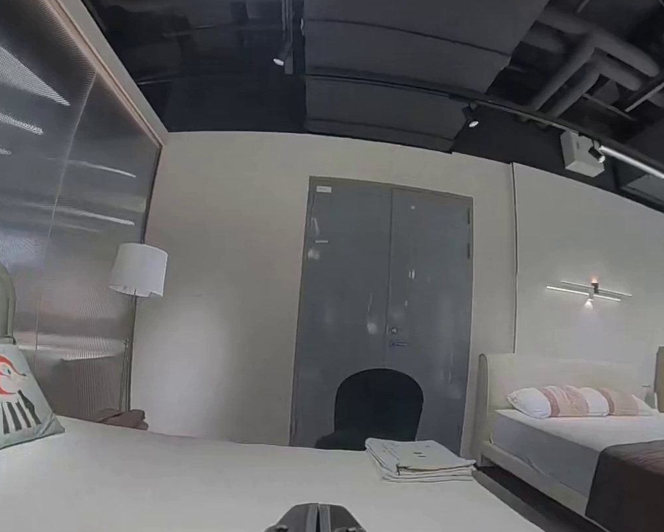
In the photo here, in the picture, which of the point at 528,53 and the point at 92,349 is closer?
the point at 92,349

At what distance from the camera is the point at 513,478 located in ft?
6.99

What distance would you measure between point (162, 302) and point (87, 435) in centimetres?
194.0

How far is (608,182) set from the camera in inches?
139.18

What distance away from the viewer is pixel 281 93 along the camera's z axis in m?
3.40

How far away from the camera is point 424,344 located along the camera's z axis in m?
2.96

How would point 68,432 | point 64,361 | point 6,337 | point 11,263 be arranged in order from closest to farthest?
point 68,432
point 6,337
point 11,263
point 64,361

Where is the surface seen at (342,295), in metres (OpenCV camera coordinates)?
(0.084, 0.238, 2.995)

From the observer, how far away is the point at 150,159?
3033 mm

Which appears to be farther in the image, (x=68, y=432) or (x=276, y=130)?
(x=276, y=130)

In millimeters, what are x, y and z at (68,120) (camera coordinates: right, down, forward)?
(-1535, -953, 1808)

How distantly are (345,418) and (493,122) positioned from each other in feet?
10.69

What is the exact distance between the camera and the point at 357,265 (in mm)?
3057

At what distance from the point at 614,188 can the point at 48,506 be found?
201.01 inches

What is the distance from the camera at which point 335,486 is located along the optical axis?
0.87m

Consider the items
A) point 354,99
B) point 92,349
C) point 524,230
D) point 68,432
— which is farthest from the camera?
point 524,230

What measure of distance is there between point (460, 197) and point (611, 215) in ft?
6.08

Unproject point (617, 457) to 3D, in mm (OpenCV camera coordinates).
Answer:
(1318, 788, 1212)

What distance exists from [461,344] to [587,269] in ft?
5.26

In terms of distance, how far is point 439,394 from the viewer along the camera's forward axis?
9.462 ft

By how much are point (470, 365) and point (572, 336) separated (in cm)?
113.2

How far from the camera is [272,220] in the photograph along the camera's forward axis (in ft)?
10.14

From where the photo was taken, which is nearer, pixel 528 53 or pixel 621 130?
pixel 528 53
